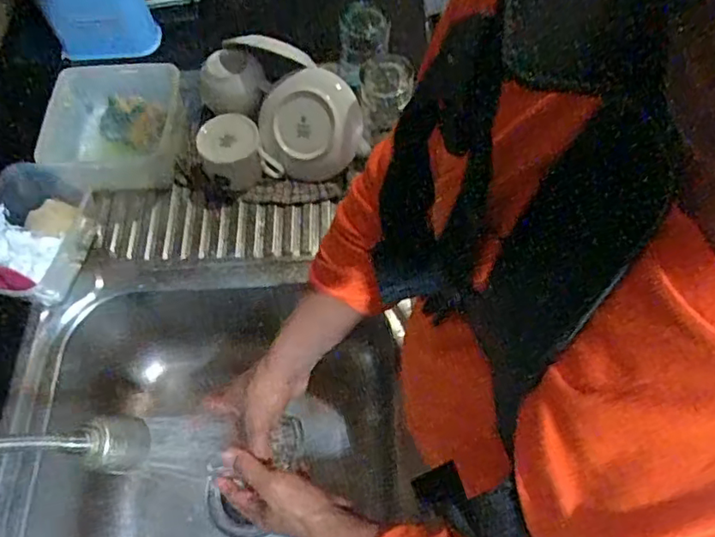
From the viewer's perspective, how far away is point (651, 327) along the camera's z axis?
8.58 inches

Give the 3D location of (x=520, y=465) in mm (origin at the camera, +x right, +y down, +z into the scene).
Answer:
(86, 104, 304)

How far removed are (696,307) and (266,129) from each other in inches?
25.13

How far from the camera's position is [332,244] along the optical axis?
530 mm

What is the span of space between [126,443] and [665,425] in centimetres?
44.6

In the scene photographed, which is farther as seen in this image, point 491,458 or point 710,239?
point 491,458

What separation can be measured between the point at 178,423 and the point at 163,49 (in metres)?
0.668

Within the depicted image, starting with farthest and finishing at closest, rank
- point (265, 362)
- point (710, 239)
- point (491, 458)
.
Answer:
1. point (265, 362)
2. point (491, 458)
3. point (710, 239)

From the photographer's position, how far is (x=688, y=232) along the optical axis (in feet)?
0.663

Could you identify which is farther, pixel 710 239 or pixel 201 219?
pixel 201 219

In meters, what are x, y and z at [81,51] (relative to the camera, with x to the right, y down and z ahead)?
(-0.441, -0.347, 0.920)

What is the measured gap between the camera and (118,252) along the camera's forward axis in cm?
78.6

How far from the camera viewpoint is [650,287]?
21.6cm

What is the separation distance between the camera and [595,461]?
24.6cm

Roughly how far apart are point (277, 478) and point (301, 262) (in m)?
0.283

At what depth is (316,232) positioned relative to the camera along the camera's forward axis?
29.92 inches

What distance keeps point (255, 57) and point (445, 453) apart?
1.785 ft

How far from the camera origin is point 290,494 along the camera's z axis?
535 mm

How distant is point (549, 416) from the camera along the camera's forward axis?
10.65 inches

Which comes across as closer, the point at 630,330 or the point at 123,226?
the point at 630,330

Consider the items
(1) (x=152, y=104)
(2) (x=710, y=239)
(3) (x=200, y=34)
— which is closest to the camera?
(2) (x=710, y=239)

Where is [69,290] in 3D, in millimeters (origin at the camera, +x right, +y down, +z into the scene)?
(-368, 28, 737)

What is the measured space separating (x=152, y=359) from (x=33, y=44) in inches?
20.21
